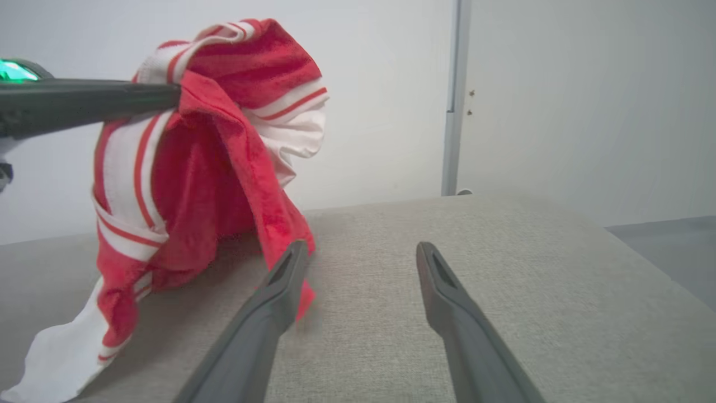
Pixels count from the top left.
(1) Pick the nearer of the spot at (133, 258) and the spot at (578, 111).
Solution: spot at (133, 258)
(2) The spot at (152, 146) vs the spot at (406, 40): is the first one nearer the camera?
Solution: yes
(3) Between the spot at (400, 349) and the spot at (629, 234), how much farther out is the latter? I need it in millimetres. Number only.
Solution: 569
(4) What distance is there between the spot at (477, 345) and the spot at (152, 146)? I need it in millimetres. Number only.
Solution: 171
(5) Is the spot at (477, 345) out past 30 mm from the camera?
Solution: yes
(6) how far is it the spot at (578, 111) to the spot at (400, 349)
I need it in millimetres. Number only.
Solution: 672
